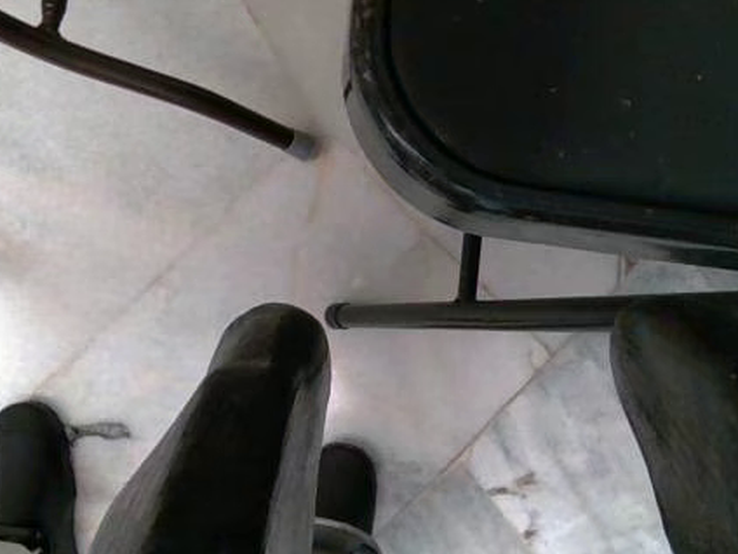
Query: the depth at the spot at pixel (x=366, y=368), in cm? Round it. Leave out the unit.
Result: 68
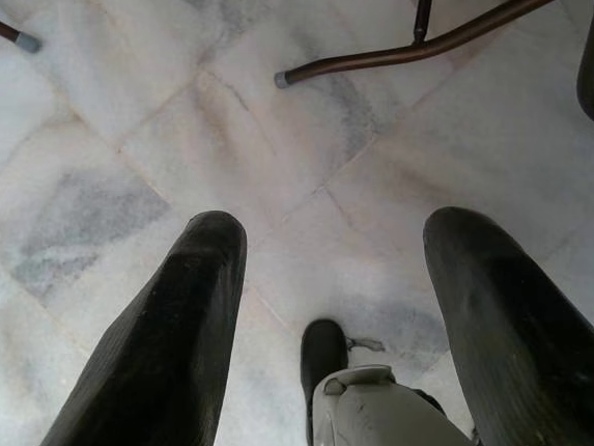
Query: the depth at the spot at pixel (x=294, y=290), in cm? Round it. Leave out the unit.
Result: 67
